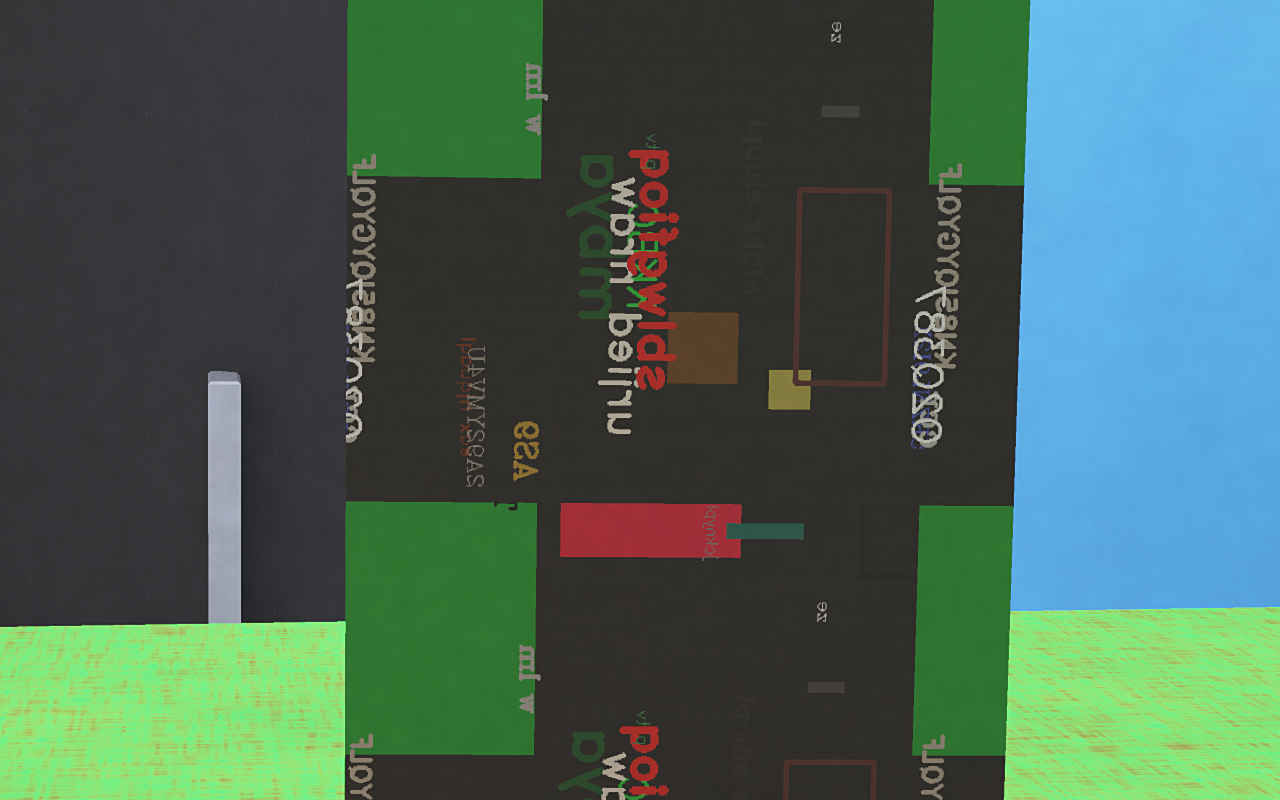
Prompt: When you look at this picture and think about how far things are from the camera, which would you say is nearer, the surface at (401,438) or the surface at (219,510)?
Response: surface at (401,438)

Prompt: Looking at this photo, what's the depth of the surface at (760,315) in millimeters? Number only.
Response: 359

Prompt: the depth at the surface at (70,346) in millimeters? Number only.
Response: 3764

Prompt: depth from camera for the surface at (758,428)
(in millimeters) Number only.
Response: 361

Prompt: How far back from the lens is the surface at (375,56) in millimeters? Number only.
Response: 352

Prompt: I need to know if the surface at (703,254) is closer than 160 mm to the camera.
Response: no

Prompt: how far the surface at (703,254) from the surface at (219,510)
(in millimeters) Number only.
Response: 3212

